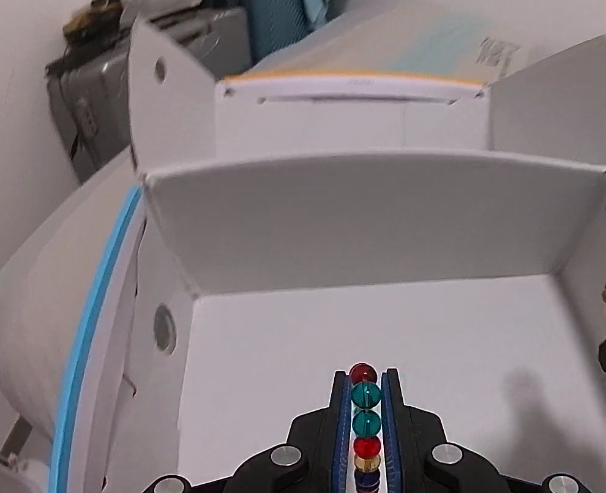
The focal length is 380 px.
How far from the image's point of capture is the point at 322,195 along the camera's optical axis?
236 millimetres

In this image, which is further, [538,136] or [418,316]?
[538,136]

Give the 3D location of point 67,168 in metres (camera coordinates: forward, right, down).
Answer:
(0.777, -0.579, -0.206)

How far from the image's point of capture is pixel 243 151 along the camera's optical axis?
435mm

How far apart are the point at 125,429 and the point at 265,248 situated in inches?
5.99

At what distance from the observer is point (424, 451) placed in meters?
0.070

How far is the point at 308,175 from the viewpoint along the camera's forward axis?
0.742ft

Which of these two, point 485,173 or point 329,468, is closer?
point 329,468

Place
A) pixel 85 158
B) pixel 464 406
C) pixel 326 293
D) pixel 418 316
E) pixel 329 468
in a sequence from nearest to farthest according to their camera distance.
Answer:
pixel 329 468 < pixel 464 406 < pixel 418 316 < pixel 326 293 < pixel 85 158

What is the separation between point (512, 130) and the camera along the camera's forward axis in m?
0.368

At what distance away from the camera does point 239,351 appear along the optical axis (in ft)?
0.872

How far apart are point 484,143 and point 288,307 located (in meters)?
0.327

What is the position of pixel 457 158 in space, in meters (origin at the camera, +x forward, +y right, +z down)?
(0.215, 0.093, -0.057)

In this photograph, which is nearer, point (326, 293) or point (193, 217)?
point (193, 217)

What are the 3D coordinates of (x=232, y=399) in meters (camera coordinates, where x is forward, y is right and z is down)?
(0.240, -0.051, 0.103)

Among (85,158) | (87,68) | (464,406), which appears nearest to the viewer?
(464,406)

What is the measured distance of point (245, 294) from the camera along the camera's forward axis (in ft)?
0.984

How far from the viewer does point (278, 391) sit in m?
0.242

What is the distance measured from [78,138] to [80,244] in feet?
1.443

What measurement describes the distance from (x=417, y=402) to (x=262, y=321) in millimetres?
129

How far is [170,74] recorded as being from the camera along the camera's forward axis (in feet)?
0.914

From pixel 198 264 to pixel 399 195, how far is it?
15.3 centimetres

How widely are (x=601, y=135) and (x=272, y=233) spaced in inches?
10.39
